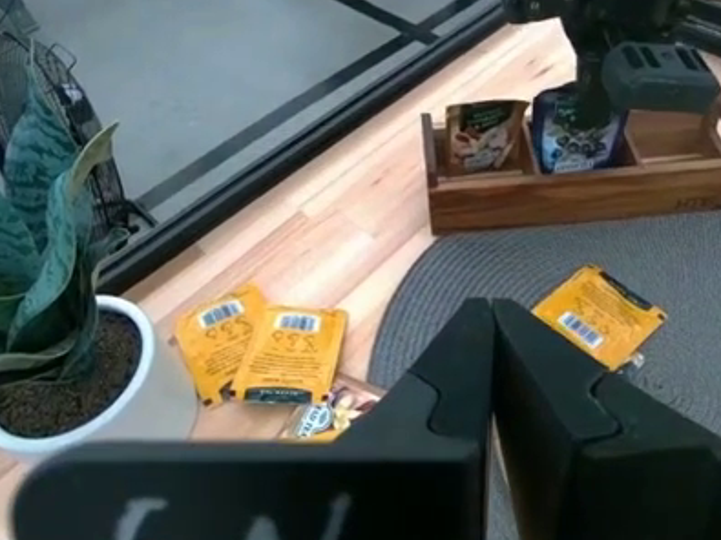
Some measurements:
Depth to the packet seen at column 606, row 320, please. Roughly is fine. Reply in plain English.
The packet seen at column 606, row 320 has a depth from the camera of 400 mm.
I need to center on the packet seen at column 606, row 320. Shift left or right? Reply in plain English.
The side of the gripper that the packet seen at column 606, row 320 is on is the right.
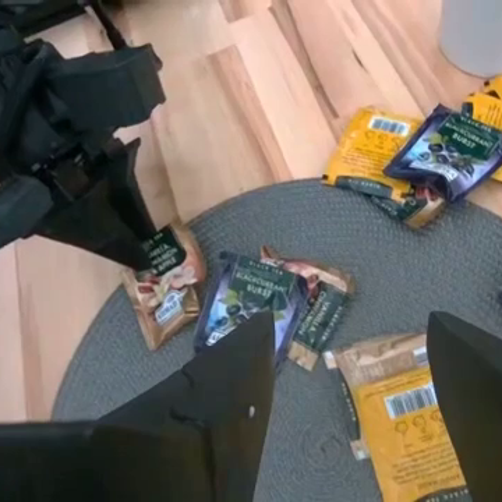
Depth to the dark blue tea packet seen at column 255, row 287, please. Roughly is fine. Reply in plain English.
The dark blue tea packet seen at column 255, row 287 has a depth from the camera of 302 mm.
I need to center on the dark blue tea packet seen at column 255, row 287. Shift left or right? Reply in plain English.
The side of the gripper that the dark blue tea packet seen at column 255, row 287 is on is the left.
